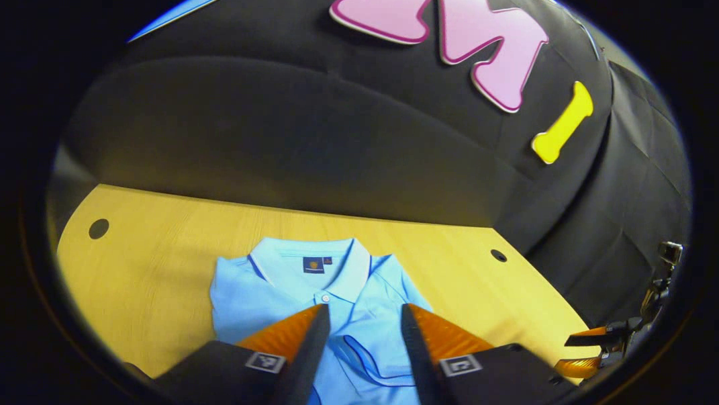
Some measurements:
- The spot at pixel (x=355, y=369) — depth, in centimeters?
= 15.2
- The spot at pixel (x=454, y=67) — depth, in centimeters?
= 20.2
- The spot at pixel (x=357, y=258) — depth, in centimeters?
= 30.0
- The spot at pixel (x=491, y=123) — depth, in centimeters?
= 28.0
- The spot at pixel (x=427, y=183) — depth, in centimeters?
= 35.7
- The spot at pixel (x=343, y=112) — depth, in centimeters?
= 23.5
